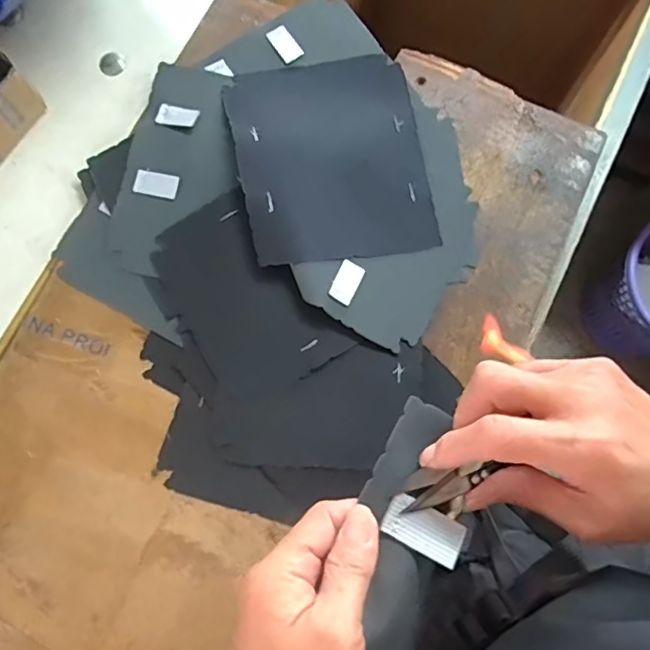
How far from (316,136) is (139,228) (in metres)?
0.176

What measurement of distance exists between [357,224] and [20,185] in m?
0.309

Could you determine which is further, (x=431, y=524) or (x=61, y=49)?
(x=61, y=49)

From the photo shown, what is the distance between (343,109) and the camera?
510mm

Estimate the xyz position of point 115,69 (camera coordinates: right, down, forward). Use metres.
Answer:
(-0.201, -0.246, 0.532)

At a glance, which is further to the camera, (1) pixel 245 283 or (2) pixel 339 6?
(2) pixel 339 6

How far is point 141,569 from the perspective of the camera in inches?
17.20

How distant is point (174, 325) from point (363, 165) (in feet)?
0.716

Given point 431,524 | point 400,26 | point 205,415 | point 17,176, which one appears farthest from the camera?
point 400,26

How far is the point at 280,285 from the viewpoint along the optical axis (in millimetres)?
461

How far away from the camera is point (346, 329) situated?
45.8 cm

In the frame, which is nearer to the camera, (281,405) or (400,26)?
(281,405)

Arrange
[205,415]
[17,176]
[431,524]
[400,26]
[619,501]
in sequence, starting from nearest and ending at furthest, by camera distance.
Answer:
[619,501]
[431,524]
[205,415]
[17,176]
[400,26]

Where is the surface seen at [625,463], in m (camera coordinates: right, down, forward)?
(0.116, 0.054, 0.214)

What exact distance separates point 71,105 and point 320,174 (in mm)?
250

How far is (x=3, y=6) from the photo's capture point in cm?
42.1

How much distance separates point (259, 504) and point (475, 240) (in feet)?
0.963

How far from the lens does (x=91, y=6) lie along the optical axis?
21.62 inches

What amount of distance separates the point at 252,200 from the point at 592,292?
43.39 inches

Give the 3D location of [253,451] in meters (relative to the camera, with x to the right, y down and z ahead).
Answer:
(-0.059, 0.104, 0.454)

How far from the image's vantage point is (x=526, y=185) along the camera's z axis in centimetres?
51.4

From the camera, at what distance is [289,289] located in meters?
0.460

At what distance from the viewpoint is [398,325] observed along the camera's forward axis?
467 mm
